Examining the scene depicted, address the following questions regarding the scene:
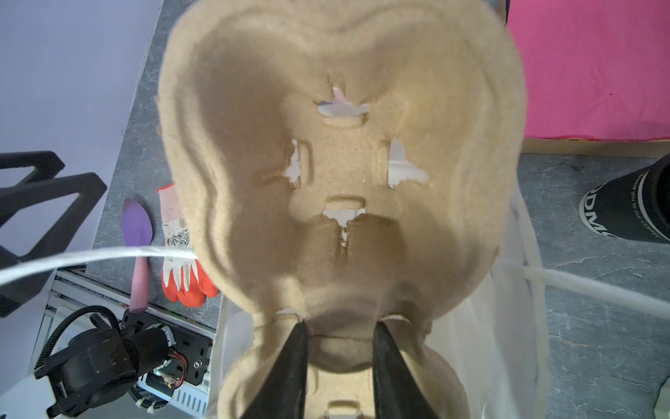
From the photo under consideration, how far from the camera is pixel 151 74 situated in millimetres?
533

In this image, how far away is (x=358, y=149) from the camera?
0.335ft

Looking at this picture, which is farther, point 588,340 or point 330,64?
point 588,340

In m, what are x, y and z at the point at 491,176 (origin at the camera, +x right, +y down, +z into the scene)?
(0.045, -0.007, 0.069)

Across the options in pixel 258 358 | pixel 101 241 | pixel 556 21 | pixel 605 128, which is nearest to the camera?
pixel 258 358

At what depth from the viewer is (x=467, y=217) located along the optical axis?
76 mm

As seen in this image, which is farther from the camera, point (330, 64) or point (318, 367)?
point (318, 367)

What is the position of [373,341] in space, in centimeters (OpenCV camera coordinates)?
(1.4, 4.8, 8.8)

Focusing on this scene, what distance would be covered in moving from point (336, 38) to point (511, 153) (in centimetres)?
5.5

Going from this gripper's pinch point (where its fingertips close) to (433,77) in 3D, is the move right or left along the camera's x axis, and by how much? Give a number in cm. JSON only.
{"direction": "right", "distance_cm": 2.7}

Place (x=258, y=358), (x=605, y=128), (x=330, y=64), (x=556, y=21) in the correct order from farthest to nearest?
(x=556, y=21)
(x=605, y=128)
(x=258, y=358)
(x=330, y=64)

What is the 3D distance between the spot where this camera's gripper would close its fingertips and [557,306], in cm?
36.4

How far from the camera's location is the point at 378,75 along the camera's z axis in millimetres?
70

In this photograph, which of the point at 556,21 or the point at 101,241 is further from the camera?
the point at 101,241

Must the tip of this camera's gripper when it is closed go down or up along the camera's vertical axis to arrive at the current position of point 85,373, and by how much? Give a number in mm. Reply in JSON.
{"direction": "down", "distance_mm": 145}

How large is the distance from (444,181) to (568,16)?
1.330ft

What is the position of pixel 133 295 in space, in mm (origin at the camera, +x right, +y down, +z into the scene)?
(-364, 153, 419)

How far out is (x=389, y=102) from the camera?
0.081m

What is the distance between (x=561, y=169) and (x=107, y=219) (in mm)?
827

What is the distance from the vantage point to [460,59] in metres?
0.060

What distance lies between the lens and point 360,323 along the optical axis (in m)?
0.093

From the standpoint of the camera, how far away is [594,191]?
297 mm

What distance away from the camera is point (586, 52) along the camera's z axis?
293mm

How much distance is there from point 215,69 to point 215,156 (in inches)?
0.89

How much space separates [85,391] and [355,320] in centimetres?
40.4

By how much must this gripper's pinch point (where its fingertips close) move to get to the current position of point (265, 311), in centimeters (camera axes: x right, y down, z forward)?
(-3.0, -1.0, 0.0)

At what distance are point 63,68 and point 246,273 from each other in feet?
2.217
